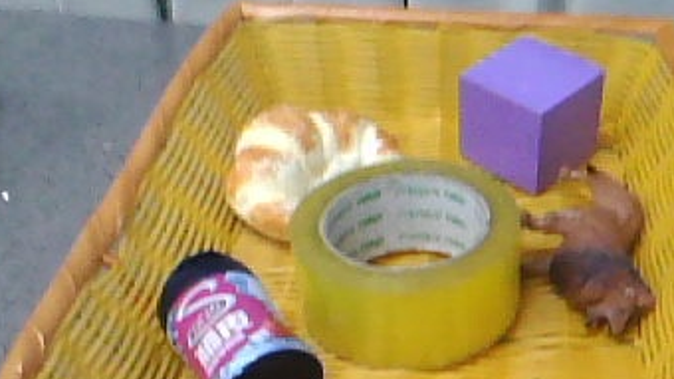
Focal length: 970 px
Operator: If you index the photo as a matrix with rows counted from the top, does the purple cube at (x=532, y=96) sit in an earlier row than the tape at (x=431, y=314)?
Robot: Yes
Operator: In a Cartesian frame with y pointing up over the image, would subtracting the y of the tape at (x=431, y=314) from the y of the purple cube at (x=532, y=96) give a negative or positive number?
Robot: Positive
